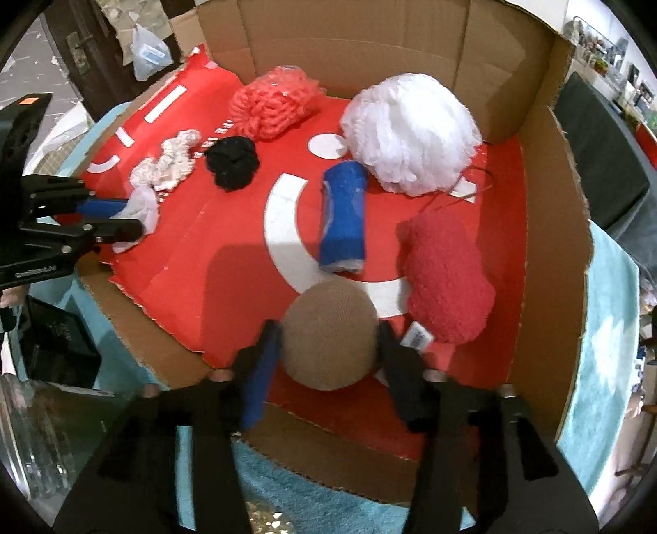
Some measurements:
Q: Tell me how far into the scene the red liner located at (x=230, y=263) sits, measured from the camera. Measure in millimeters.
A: approx. 151 mm
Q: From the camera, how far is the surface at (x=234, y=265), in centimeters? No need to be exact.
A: approx. 15 cm
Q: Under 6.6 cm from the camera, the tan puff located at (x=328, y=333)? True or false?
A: false
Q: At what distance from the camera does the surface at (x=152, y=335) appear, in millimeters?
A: approx. 112 mm
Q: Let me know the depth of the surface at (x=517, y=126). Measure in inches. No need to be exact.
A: approx. 6 in
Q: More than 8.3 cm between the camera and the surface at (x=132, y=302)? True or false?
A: true
